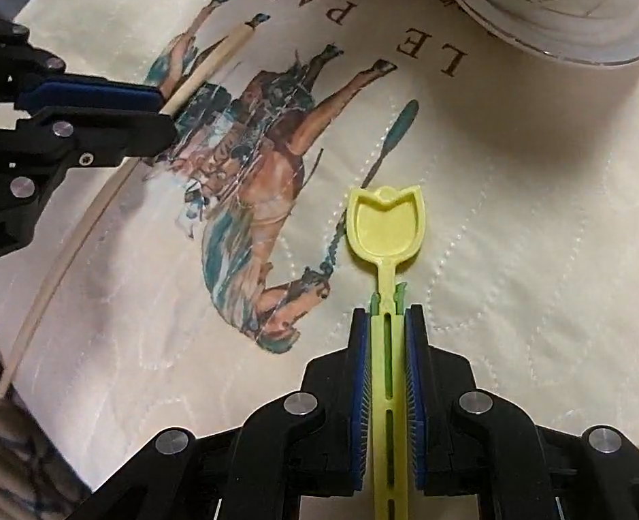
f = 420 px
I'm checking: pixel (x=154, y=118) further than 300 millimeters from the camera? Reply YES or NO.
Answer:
NO
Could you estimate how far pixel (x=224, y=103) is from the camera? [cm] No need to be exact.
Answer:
Close to 15 centimeters.
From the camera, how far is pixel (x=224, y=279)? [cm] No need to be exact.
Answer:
Roughly 14 centimeters.
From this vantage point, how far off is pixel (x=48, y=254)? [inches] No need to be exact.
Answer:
That's 6 inches.
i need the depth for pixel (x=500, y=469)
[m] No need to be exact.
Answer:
Its depth is about 0.06 meters.
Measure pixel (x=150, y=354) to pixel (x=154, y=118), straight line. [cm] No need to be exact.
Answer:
Roughly 8 centimeters in a straight line.
